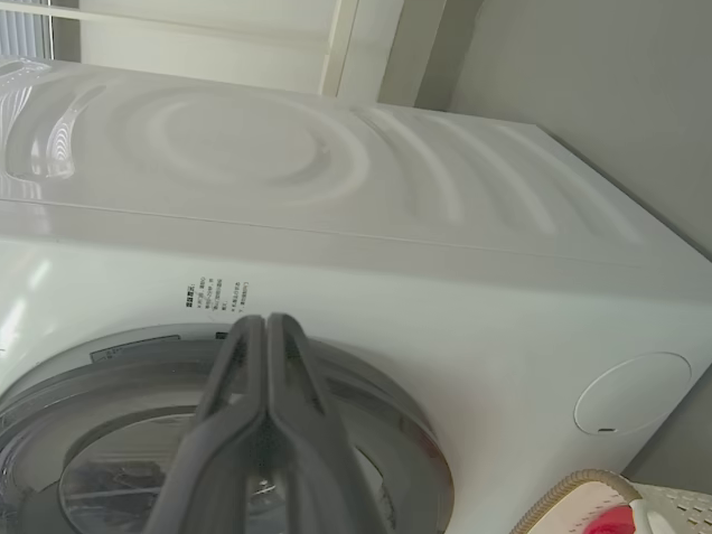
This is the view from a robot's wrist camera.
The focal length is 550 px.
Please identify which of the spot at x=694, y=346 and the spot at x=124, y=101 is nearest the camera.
the spot at x=694, y=346
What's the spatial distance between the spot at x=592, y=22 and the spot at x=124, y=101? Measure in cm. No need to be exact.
66 cm
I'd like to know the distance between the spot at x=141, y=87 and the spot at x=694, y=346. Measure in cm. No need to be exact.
66 cm
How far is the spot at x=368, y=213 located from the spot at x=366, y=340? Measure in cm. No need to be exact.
13 cm
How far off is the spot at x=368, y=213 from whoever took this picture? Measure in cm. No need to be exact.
53 cm
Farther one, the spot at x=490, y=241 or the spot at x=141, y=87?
the spot at x=141, y=87
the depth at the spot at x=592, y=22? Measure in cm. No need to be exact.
85 cm
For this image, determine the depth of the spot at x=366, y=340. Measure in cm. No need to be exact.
46 cm
